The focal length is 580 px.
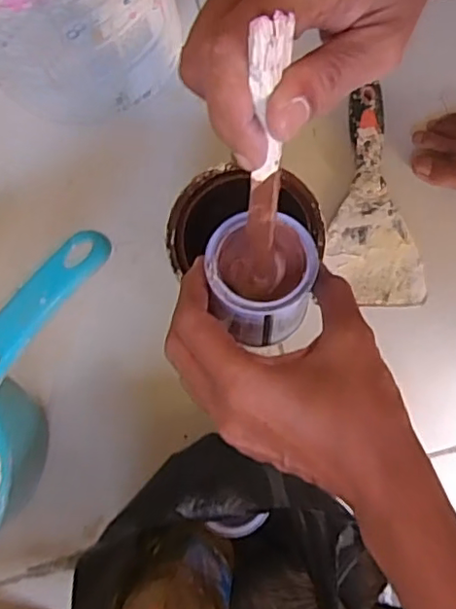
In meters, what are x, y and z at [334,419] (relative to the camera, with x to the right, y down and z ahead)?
(0.047, 0.048, 0.259)

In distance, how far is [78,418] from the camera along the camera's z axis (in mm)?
490

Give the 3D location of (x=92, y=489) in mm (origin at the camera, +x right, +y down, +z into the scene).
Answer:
(-99, 134, 490)

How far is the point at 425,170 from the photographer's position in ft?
1.573

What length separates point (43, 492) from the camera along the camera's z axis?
1.586 feet

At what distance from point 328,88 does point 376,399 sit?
0.148 m

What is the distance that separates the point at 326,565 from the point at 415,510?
0.423 ft

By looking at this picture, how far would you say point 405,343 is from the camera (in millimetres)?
488

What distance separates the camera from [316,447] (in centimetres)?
26.2

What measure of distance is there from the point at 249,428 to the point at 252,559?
0.823 ft

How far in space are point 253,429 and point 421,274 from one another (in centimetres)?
27.2

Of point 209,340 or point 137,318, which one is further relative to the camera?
point 137,318

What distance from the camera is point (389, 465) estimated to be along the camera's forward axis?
25.3 centimetres

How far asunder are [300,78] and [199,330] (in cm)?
14.1

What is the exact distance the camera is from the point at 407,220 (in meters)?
0.488

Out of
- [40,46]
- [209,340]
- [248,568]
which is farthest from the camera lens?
[248,568]

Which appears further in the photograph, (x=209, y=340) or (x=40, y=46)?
(x=40, y=46)

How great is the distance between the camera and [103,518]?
19.43 inches

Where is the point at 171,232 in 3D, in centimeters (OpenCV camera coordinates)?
(-3.6, -5.0, 38.7)

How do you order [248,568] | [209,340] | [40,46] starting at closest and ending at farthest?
[209,340] < [40,46] < [248,568]

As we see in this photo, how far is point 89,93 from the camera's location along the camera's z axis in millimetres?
467

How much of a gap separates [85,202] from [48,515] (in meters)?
0.245
